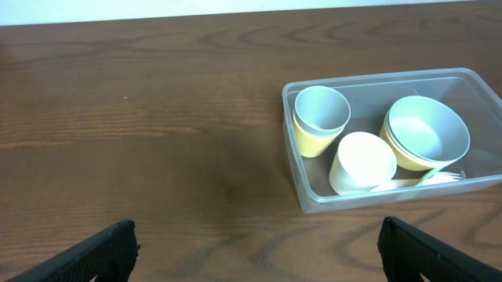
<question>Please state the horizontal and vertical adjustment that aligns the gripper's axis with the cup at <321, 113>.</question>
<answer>right by 10.3 cm; down by 5.7 cm</answer>
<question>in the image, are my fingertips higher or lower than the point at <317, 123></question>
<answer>lower</answer>
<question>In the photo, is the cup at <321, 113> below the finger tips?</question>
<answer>no</answer>
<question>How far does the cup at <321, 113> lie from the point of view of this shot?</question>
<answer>about 38.1 cm</answer>
